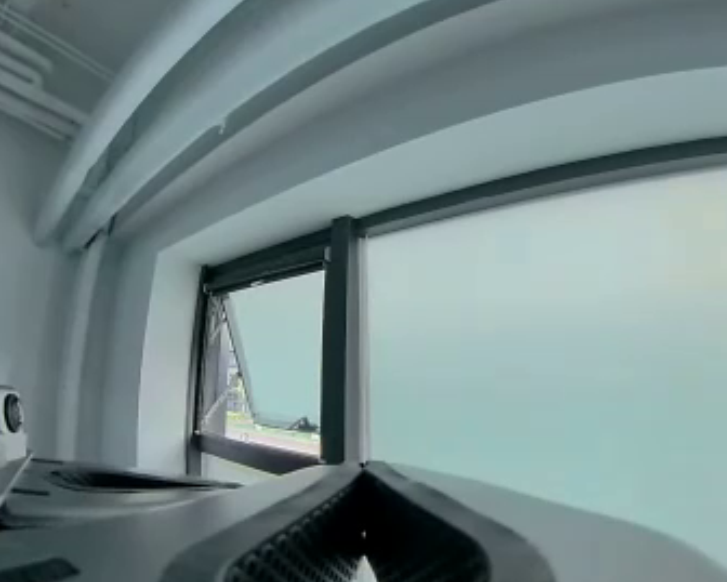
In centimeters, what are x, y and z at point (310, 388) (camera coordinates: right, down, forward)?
(-22.9, 42.2, 137.0)

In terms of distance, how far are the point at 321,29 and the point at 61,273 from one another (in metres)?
2.21

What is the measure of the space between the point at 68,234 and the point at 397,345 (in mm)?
2028

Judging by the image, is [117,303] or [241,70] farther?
[117,303]

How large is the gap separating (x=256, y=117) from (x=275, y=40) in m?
0.34

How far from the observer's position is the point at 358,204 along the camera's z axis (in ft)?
3.43

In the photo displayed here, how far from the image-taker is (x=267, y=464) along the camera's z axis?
3.624 feet

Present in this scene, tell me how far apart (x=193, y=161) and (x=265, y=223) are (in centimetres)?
39.8

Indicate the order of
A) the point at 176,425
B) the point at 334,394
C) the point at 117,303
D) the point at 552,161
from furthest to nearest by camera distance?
1. the point at 117,303
2. the point at 176,425
3. the point at 334,394
4. the point at 552,161

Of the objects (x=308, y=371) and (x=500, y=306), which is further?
(x=308, y=371)

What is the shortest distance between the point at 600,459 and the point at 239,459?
1.25 meters

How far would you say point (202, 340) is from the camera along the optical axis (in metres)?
1.49

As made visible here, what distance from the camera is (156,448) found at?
1220mm

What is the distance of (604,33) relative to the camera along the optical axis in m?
0.52

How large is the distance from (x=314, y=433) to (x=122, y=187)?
1335 mm

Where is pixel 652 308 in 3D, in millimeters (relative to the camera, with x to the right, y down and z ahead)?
(733, 42, 672)

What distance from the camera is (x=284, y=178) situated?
3.181 feet

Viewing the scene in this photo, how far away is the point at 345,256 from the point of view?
3.631 feet

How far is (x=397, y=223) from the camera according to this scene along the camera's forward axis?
42.84 inches

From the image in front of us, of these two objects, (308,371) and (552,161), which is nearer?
(552,161)

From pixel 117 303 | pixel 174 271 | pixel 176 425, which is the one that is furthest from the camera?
pixel 117 303

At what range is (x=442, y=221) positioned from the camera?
1041mm

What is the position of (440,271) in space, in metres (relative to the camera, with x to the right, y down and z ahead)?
(0.241, -0.061, 1.010)
